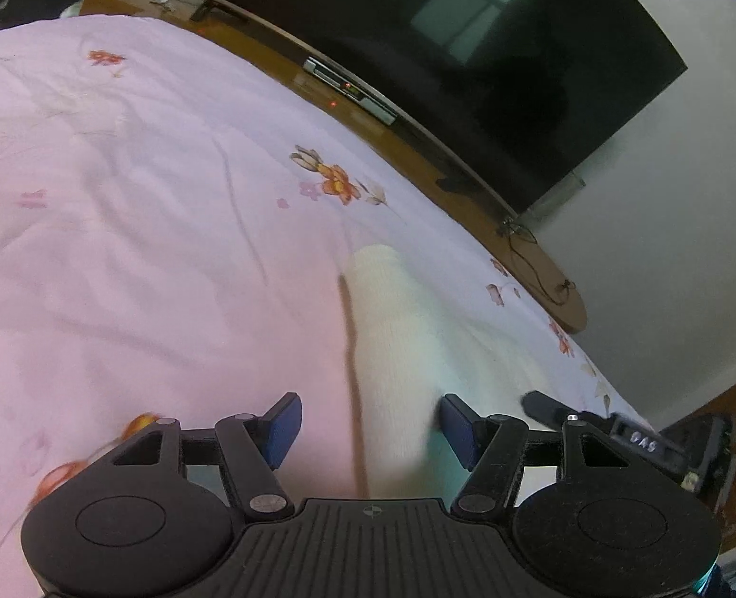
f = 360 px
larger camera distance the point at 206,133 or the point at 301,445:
point at 206,133
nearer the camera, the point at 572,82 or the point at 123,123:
point at 123,123
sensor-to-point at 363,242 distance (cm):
27
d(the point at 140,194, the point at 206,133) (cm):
9
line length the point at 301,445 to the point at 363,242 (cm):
17
